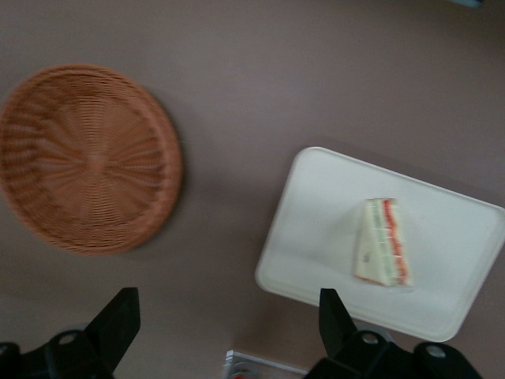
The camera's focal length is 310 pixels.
1. Q: Based on the wrist camera image, which vertical direction must the end effector shift to point directly at the reddish-brown wicker basket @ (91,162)?
up
2. To center the gripper on the reddish-brown wicker basket, go left or right?
left
